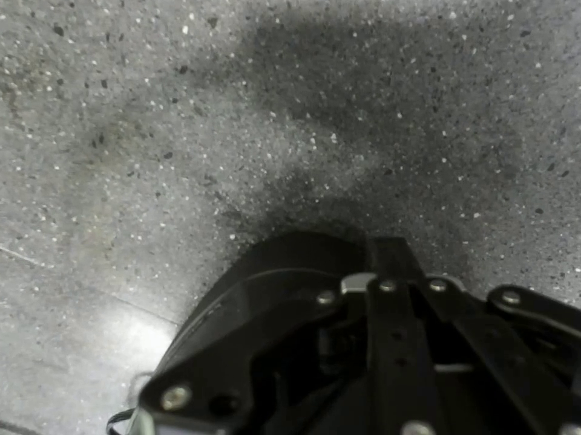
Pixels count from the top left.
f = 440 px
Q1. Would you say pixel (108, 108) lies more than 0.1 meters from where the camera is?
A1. yes

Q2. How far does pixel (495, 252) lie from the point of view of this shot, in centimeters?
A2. I'd estimate 23.1 centimeters.

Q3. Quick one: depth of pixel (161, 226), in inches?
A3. I'd say 9.9 inches.

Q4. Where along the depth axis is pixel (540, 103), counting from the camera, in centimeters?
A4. 18.8 centimeters or so.

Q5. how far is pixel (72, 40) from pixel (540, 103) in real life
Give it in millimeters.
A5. approx 208 millimeters

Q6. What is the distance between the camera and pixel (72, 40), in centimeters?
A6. Approximately 20.3 centimeters.

